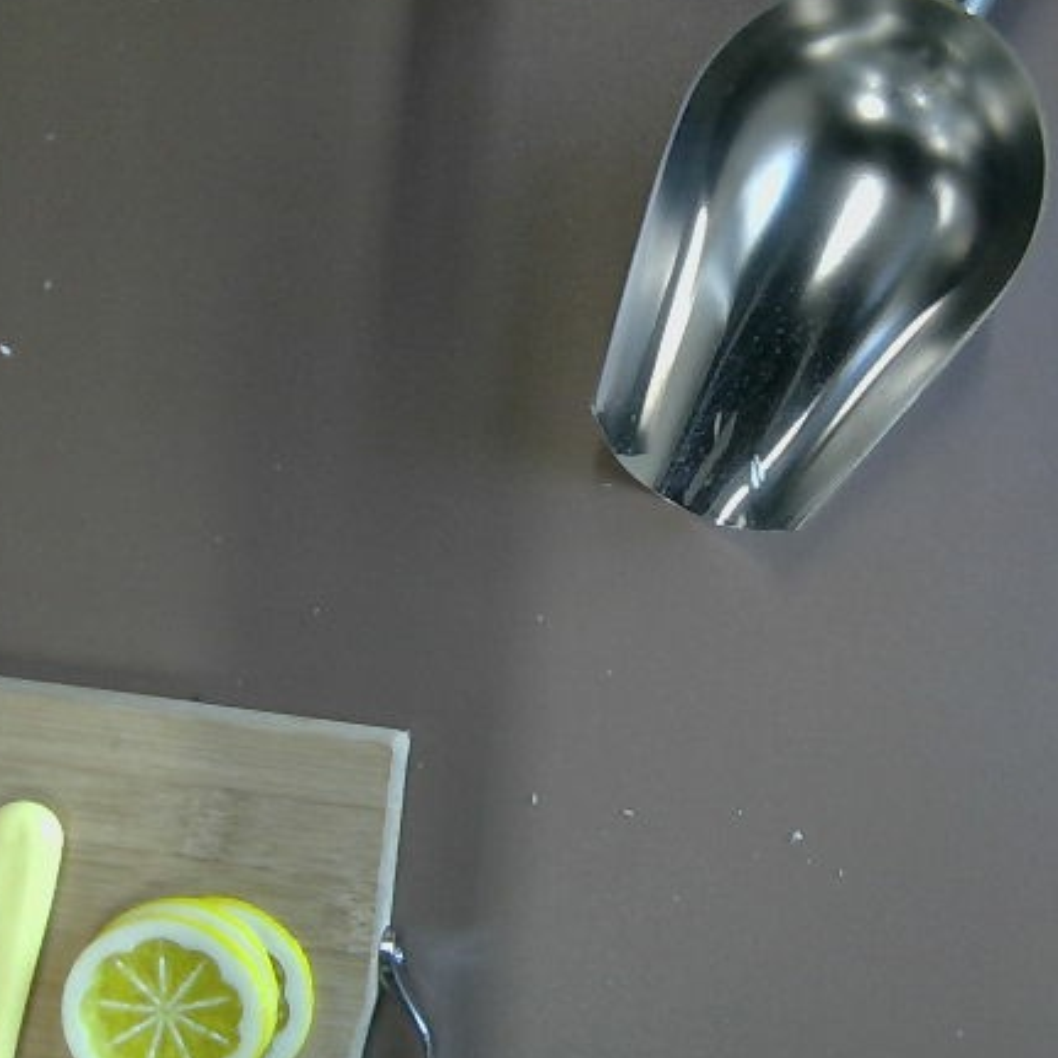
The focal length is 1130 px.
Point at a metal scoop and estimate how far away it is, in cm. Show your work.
Position in the image: (830, 241)
Edge pixels: (655, 187), (997, 301)
Span in the image = √((997 − 655)² + (301 − 187)²) = 360 px
Real span ≈ 9.5 cm
Depth = focal length × real span ÷ span in the image = 1130 × 9.5 ÷ 360 = 29.8 cm
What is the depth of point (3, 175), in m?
0.333
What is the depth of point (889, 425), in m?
0.311
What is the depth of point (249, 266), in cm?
33.5
